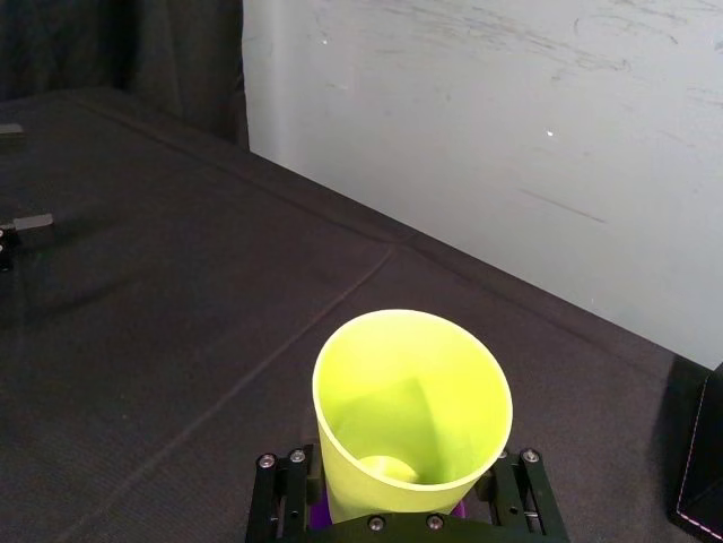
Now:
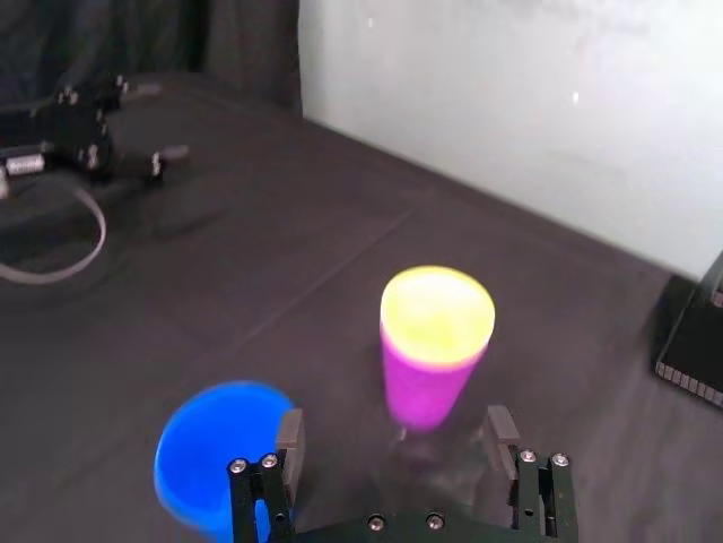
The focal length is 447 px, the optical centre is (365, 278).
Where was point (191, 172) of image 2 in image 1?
[93, 220]
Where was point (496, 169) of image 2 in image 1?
[463, 206]
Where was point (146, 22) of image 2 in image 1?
[55, 28]
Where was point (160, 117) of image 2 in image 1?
[67, 144]
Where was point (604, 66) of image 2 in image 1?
[583, 102]
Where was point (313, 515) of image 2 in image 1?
out of view
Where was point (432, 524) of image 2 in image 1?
on the gripper
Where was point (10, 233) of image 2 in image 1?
out of view
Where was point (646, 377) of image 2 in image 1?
[667, 523]
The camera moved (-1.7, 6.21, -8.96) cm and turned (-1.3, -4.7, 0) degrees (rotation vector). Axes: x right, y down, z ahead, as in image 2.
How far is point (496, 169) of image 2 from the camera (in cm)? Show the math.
In image 1: (463, 206)
Lens distortion: small
With the camera's turn undone = (463, 206) rotated by (1.3, 4.7, 0) degrees = (503, 194)
Disparity in y = 194 − 169 = 25 px
Pixels from centre = 194 − 278 = -84 px
Depth = (focal length × move down − pixels from centre × move ahead) / disparity = (447 × 6.21 − (-84) × (-8.96)) / 25 = (2775.87 − 752.64) / 25 = 2023.23 / 25 = 80.9 cm
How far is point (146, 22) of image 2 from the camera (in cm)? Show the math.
In image 1: (55, 28)
Lens distortion: small
With the camera's turn undone = (55, 28) rotated by (1.3, 4.7, 0) degrees = (103, 28)
Disparity in x = 103 − 146 = -43 px
Pixels from centre = 103 − 365 = -262 px
Depth = (focal length × move right − pixels from centre × move ahead) / disparity = (447 × (-1.7) − (-262) × (-8.96)) / (-43) = (-759.9 − 2347.52) / (-43) = -3107.42 / (-43) = 72.3 cm
